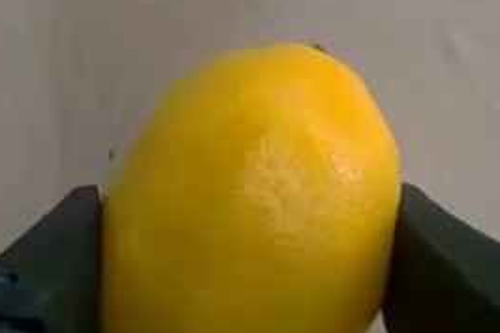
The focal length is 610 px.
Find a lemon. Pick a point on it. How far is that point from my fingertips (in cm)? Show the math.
Where the fingertips would meet: pixel (241, 221), depth ≈ 10.9 cm
Lemon: pixel (252, 200), depth ≈ 7.9 cm
Ahead = object depth - fingertip depth = 7.9 - 10.9 = -3.0 cm
Right of the fingertips ≈ -0.1 cm
Down from the fingertips ≈ -0.8 cm
Distance = √(ahead² + right² + down²) = √((-3.0)² + (-0.1)² + (-0.8)²) = 3.1 cm
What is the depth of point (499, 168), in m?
0.126
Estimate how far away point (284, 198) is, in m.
0.080
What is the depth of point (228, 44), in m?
0.140
